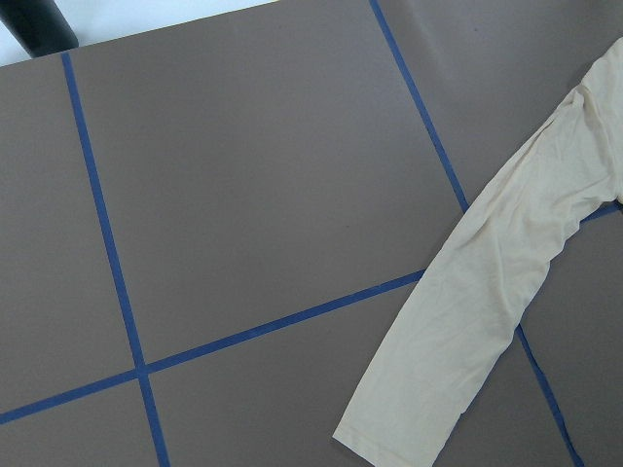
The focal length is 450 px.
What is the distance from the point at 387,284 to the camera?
0.507m

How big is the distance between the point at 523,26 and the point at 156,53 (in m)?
0.487

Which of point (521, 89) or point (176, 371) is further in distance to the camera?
point (521, 89)

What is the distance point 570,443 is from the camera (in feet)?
1.570

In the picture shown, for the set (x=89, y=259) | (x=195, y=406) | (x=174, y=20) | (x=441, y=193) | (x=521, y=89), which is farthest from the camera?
(x=174, y=20)

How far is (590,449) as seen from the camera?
18.82 inches

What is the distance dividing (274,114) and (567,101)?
0.377m

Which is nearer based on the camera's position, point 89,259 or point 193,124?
point 89,259

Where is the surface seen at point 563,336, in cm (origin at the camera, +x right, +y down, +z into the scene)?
(28.2, 11.2, 50.8)

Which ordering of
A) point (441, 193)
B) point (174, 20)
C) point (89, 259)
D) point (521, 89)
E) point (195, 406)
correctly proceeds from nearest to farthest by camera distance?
point (195, 406) < point (89, 259) < point (441, 193) < point (521, 89) < point (174, 20)

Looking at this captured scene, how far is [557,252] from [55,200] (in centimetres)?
57.4

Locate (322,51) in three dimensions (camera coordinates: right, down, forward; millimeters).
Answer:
(14, -238, 581)

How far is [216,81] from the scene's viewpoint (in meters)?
0.559

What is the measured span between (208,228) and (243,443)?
0.229 meters

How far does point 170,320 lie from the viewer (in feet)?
1.577

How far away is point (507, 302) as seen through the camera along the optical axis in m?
0.506

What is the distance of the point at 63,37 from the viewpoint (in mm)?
621

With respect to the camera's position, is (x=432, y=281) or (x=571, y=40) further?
(x=571, y=40)

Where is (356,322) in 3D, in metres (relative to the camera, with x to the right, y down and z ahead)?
(0.049, 0.094, 0.494)

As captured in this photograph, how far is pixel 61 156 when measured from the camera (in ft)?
1.705

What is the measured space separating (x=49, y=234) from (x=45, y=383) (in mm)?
157

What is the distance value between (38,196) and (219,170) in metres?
0.202

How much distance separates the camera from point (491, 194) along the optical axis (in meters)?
0.541
